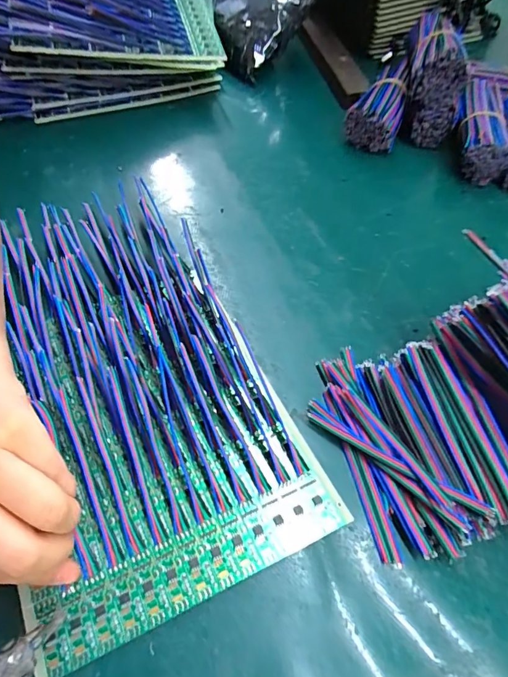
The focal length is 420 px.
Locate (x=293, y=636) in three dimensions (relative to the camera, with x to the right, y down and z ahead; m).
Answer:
(0.016, 0.139, 0.191)

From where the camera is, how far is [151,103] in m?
0.432

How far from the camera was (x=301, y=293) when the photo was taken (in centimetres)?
31.1

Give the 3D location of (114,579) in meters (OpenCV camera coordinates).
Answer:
(-0.069, 0.118, 0.191)

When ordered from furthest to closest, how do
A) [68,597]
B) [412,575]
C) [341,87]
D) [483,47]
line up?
[483,47]
[341,87]
[412,575]
[68,597]

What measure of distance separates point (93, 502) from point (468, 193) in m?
0.391

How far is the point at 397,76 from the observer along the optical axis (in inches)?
16.62

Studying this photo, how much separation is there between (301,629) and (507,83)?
50.9 centimetres

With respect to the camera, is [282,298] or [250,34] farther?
[250,34]

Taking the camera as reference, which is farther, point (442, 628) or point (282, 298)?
point (282, 298)

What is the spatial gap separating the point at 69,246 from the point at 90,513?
0.178m

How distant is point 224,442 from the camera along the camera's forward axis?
0.239 meters

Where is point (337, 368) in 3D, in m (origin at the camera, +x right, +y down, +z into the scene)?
(0.049, 0.020, 0.265)

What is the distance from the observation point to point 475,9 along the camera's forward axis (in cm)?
51.3

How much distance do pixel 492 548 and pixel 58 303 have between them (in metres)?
0.288

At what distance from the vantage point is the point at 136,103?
0.424 m

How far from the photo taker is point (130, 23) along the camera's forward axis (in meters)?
0.377

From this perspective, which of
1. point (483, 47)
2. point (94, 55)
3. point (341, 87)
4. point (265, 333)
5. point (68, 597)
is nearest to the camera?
point (68, 597)

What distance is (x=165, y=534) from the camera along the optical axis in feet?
0.674

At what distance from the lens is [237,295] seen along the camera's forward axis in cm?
31.0

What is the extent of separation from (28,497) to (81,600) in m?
0.070

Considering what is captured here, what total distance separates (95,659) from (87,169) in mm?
353

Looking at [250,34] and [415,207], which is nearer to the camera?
[415,207]
